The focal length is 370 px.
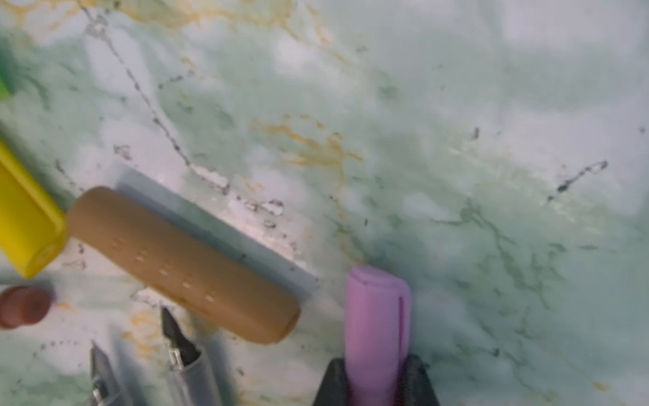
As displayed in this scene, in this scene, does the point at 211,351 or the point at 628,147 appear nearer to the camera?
the point at 628,147

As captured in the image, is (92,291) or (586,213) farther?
(92,291)

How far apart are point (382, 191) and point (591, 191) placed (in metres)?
0.048

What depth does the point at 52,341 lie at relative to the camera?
0.395ft

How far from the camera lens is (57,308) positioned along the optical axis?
0.117 meters

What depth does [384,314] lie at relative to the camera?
8.5 centimetres

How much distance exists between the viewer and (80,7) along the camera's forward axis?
0.092m

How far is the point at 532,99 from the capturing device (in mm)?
75

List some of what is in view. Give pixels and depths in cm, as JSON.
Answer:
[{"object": "pink pen cap", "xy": [376, 321], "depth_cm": 8.5}, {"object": "tan cap", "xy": [185, 264], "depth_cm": 9.3}]

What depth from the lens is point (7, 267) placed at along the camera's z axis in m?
0.117

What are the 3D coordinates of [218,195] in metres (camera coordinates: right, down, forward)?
(-0.026, -0.002, 0.097)

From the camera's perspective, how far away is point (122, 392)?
4.50 inches

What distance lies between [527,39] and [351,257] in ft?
0.207

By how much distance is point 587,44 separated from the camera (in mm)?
70

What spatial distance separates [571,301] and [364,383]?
0.175ft

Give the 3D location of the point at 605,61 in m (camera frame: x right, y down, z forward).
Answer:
(0.061, -0.029, 0.070)

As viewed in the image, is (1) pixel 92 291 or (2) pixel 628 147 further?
(1) pixel 92 291

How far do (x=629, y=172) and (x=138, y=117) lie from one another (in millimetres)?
118
